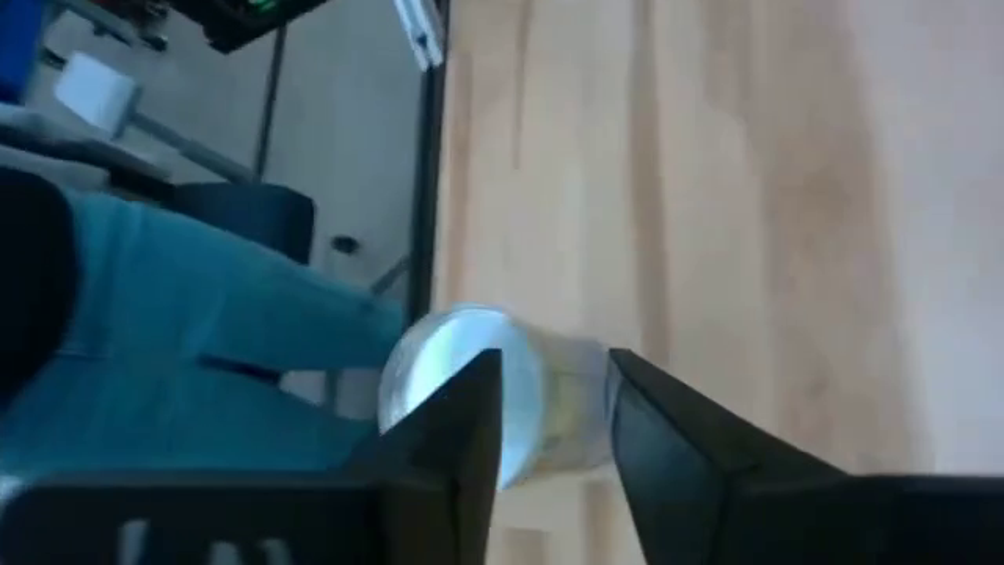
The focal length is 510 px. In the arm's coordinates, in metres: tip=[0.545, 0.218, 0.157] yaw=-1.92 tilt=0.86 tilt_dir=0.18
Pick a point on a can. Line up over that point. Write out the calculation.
Can: at (556, 366)
Going straight down, the gripper lands at: (704, 427)
Gap right in the picture ≈ -0.031 m
Gap up in the picture ≈ 0.016 m
Picture right, in the arm's axes = (cos(yaw), sin(yaw)) = (cos(-1.92), sin(-1.92)) = (-0.342, -0.940)
Picture up, in the arm's axes = (-sin(yaw), cos(yaw)) = (0.940, -0.342)
Move = gap right * picture right + gap up * picture up = -0.031 * (-0.342, -0.940) + 0.016 * (0.940, -0.342) = (0.026, 0.024) m
Goal = tip + move = (0.545, 0.218) + (0.026, 0.024) = (0.571, 0.242) m
Distance to move = sqrt(0.026^2 + 0.024^2) = 0.035 m
Lined up before the move (within 0.02 m)? 0.035 >= 0.02, so no
